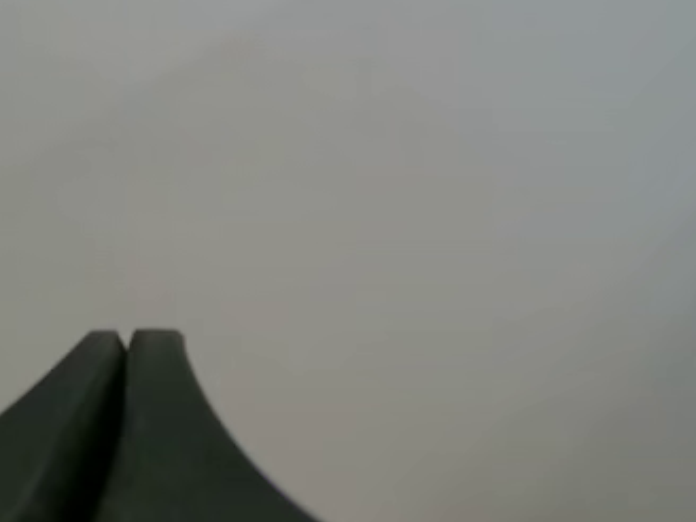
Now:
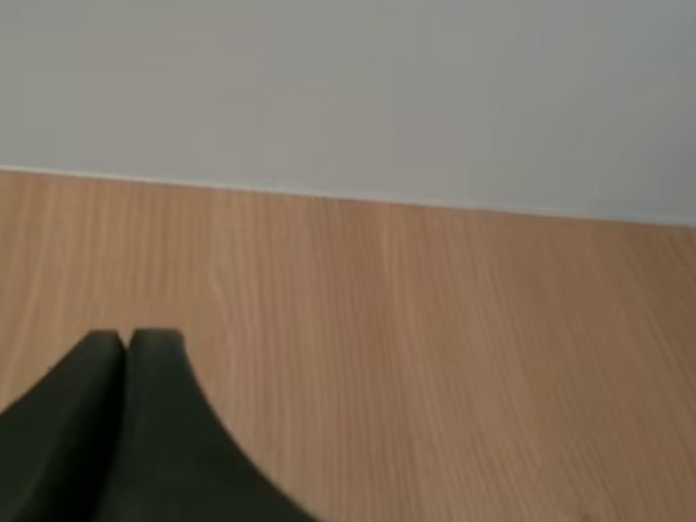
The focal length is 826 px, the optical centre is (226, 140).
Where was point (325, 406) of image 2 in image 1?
out of view
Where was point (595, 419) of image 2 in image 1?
out of view
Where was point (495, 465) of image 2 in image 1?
out of view
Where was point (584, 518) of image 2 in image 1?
out of view
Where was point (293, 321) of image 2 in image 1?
out of view
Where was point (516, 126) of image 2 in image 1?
out of view
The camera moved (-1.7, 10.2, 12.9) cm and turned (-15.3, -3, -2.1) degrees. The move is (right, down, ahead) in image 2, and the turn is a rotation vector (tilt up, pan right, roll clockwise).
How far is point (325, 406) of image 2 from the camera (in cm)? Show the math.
Same point in image 1: out of view, so can't triangulate
Estimated depth ≈ 32.9 cm
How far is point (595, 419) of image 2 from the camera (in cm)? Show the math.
Same point in image 1: out of view, so can't triangulate
Estimated depth ≈ 33.5 cm
